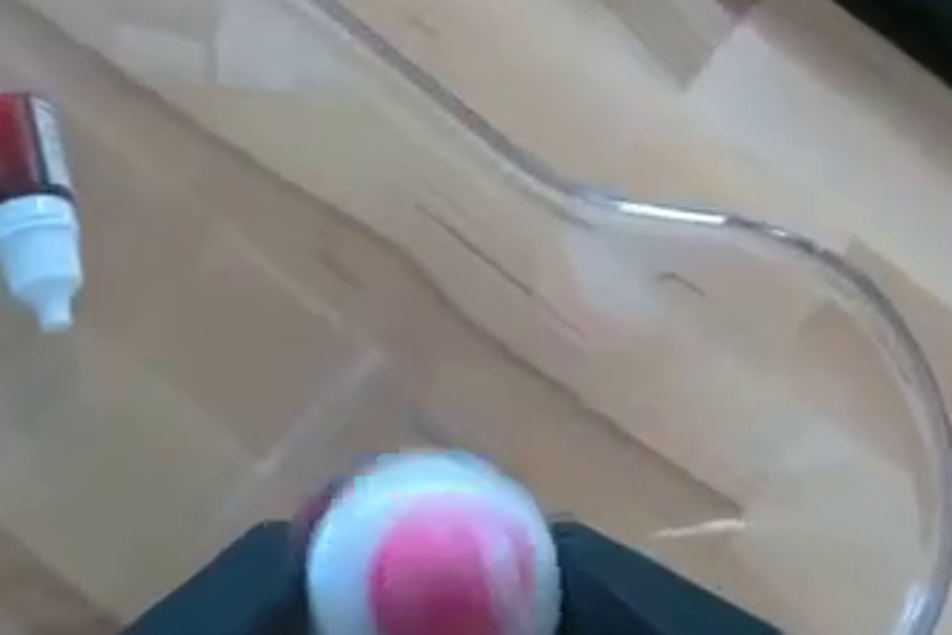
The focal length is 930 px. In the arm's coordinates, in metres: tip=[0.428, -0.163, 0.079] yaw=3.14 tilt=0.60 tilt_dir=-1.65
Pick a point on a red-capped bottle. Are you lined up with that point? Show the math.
Red-capped bottle: pixel (9, 140)
Going straight down, the gripper lands at: (441, 575)
Offset right in the image ≈ -0.080 m
Offset up in the image ≈ 0.094 m
Image right, in the arm's axes = (cos(yaw), sin(yaw)) = (cos(3.14), sin(3.14)) = (-1.000, 0.002)
Image up, in the arm's axes = (-sin(yaw), cos(yaw)) = (-0.002, -1.000)
Move = offset right × image right + offset up × image up = -0.080 × (-1.000, 0.002) + 0.094 × (-0.002, -1.000) = (0.080, -0.094) m
Target = tip + move = (0.428, -0.163) + (0.080, -0.094) = (0.508, -0.257) m
Length of the move = √(0.080² + (-0.094)²) = 0.123 m
Lined up (within 0.02 m)? 0.123 ≥ 0.02, so no
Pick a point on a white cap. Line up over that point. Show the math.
White cap: pixel (29, 225)
Going straight down, the gripper lands at: (441, 575)
Offset right in the image ≈ -0.074 m
Offset up in the image ≈ 0.075 m
Image right, in the arm's axes = (cos(yaw), sin(yaw)) = (cos(3.14), sin(3.14)) = (-1.000, 0.002)
Image up, in the arm's axes = (-sin(yaw), cos(yaw)) = (-0.002, -1.000)
Move = offset right × image right + offset up × image up = -0.074 × (-1.000, 0.002) + 0.075 × (-0.002, -1.000) = (0.074, -0.075) m
Target = tip + move = (0.428, -0.163) + (0.074, -0.075) = (0.502, -0.238) m
Length of the move = √(0.074² + (-0.075)²) = 0.105 m
Lined up before moving (within 0.02 m)? 0.105 ≥ 0.02, so no
